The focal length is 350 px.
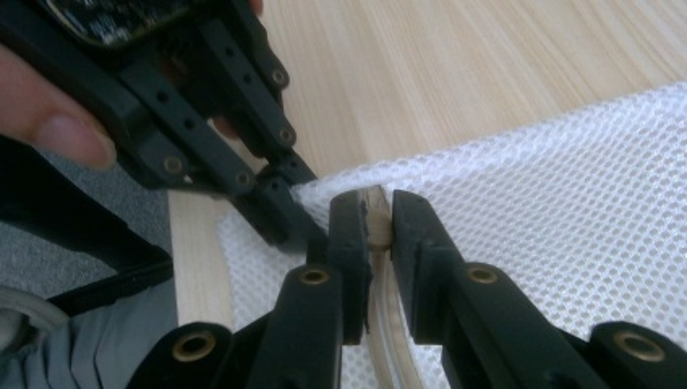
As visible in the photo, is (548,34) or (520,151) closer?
(520,151)

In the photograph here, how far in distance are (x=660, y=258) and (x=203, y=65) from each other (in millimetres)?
198

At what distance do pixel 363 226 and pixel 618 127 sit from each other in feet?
0.515

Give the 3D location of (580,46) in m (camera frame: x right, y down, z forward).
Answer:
(0.128, -0.080, 0.187)

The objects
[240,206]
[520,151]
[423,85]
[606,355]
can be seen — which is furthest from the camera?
[423,85]

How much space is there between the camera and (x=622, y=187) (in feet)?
0.518

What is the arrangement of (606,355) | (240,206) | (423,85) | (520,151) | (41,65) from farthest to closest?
(423,85)
(520,151)
(240,206)
(41,65)
(606,355)

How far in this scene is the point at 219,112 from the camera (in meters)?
0.140

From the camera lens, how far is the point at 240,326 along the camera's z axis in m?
0.157

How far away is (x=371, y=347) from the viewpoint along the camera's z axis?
13.7 centimetres

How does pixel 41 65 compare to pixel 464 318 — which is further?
pixel 41 65

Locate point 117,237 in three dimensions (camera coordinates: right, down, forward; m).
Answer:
(-0.221, 0.041, 0.343)

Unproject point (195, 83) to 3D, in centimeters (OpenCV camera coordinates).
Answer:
(-5.6, -4.2, 13.3)

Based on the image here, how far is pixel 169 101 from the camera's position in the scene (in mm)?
109

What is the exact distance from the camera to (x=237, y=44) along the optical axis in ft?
0.443

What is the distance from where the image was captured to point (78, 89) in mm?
95

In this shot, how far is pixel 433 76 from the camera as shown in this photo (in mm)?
192

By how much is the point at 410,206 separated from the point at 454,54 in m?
0.138

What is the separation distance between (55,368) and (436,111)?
27.8 centimetres

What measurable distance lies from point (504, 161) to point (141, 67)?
0.509ft

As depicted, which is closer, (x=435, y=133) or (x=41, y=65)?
(x=41, y=65)

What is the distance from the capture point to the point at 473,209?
0.538 feet

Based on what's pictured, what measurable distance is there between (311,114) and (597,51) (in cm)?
15.5
